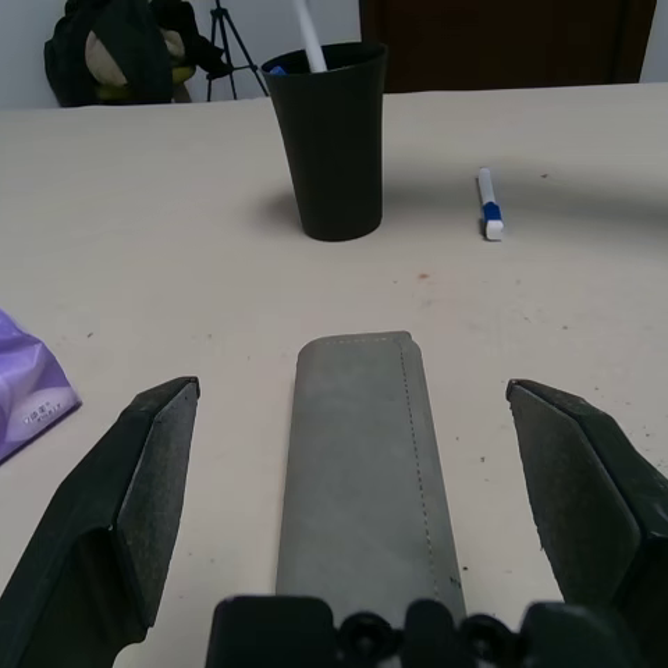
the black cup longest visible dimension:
13.1 cm.
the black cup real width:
6.4 cm.
